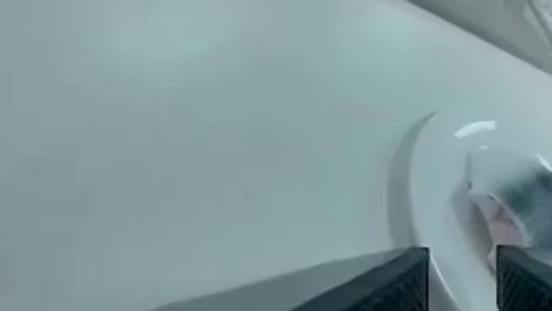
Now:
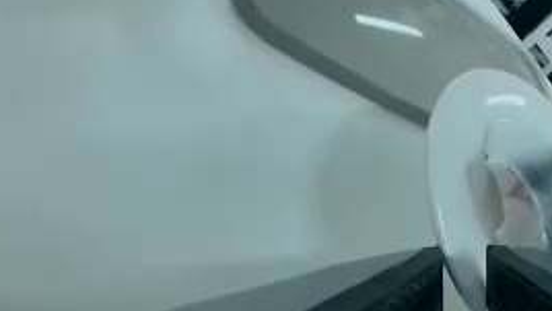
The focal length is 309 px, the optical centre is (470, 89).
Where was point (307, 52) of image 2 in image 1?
out of view
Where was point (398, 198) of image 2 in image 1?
[423, 56]
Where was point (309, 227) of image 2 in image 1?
[359, 61]
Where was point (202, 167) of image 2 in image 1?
[275, 18]
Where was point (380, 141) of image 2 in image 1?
[404, 20]
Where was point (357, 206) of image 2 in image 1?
[392, 54]
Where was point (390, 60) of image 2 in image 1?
out of view
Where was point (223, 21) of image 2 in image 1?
out of view
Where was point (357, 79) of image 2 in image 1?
out of view
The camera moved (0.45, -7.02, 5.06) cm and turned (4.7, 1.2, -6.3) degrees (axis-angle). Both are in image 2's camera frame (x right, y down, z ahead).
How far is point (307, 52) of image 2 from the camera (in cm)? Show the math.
In image 1: out of view, so can't triangulate
Depth by eye ≈ 17.6 cm
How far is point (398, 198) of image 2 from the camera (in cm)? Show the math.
In image 1: (423, 56)
Lens distortion: small
Corrected for the turn = (423, 56) rotated by (-4.7, -1.2, 6.3) degrees = (419, 76)
Parallax in y = 76 - 198 = -122 px
Pixels from centre = 76 - 89 = -13 px
Depth = (focal length · move down - pixels from centre · move ahead) / parallax = (309 · (-7.02) - (-13) · 5.06) / (-122) = (-2169.18 - (-65.78)) / (-122) = -2103.4 / (-122) = 17.2 cm
